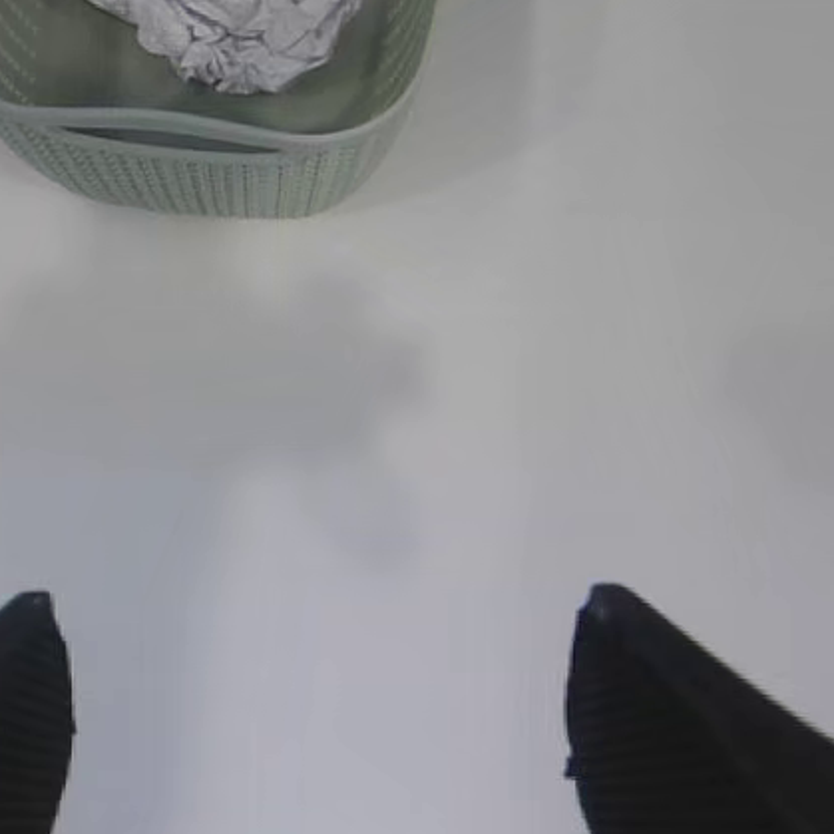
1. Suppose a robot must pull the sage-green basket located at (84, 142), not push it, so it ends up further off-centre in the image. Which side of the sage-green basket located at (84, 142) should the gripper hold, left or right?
left
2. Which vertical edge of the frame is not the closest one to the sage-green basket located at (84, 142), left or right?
right
